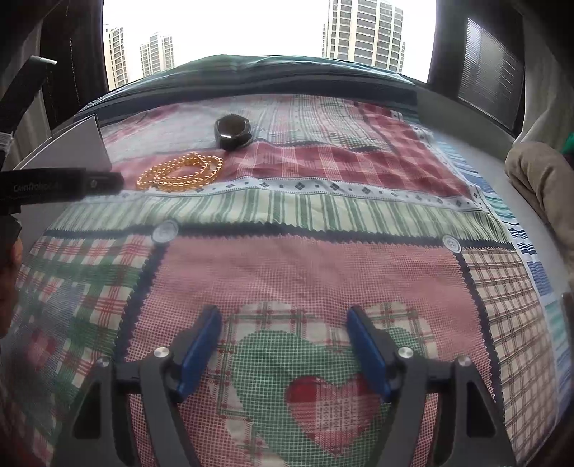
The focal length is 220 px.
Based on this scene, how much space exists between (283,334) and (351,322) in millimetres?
35

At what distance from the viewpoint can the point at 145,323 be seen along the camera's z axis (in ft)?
0.349

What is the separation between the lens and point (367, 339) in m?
0.083

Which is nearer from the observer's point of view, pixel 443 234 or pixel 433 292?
pixel 433 292

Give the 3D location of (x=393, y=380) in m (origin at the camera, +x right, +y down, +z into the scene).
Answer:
(0.039, 0.047, 0.061)

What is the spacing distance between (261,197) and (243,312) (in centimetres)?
10.2

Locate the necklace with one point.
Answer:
(181, 171)

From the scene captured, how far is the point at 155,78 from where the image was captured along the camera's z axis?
430 mm

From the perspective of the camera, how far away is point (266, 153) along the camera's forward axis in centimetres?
23.8

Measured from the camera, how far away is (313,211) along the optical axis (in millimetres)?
173

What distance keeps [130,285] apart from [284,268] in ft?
0.349

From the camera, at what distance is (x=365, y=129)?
13.25 inches

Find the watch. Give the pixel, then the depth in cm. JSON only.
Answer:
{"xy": [233, 131], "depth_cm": 25.4}

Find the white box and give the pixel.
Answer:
(72, 147)

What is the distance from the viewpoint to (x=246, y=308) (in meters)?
0.117

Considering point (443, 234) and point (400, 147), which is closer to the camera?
point (443, 234)

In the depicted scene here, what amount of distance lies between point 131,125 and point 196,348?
631mm

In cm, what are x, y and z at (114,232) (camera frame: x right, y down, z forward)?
(-15.5, -1.5, 15.9)

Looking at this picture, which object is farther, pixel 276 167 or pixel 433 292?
pixel 276 167

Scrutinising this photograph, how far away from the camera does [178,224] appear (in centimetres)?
16.1
